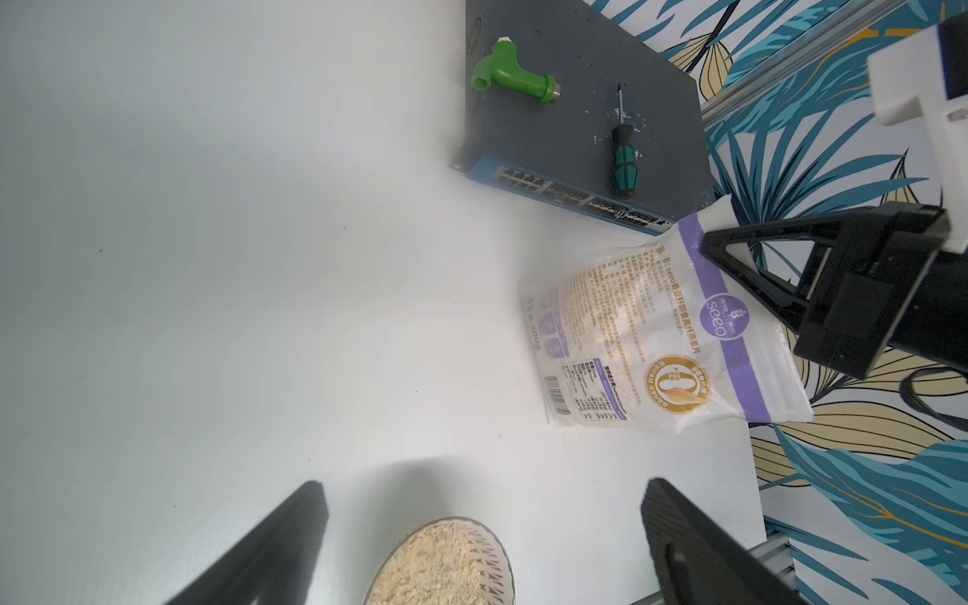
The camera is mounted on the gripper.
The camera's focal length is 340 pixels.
To aim the arm at the green-handled screwdriver located at [626, 171], jog it 18 centimeters to the right and 3 centimeters up.
The straight-line distance between the gripper tips and the green fitting located at [499, 68] is 37 centimeters.
Looking through the camera, the green-handled screwdriver located at [626, 171] is about 41 centimeters away.
